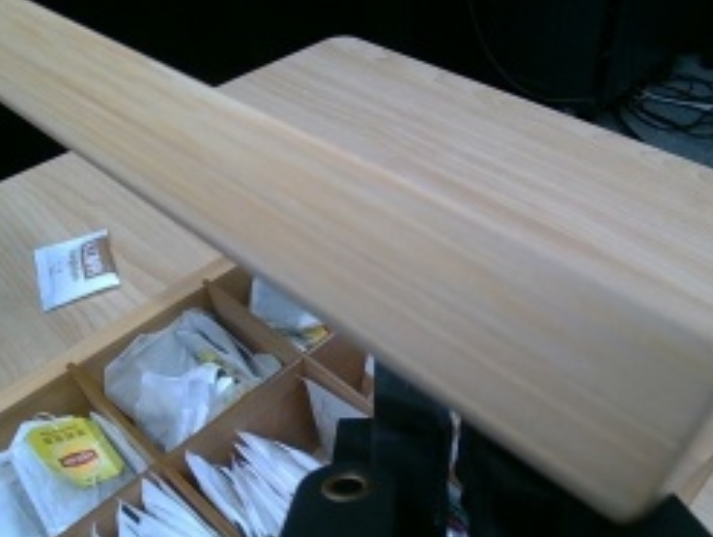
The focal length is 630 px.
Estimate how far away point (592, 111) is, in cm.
174.9
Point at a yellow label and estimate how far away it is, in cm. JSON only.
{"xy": [71, 445], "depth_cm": 24.7}
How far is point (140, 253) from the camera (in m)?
0.428
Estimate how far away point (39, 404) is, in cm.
25.4
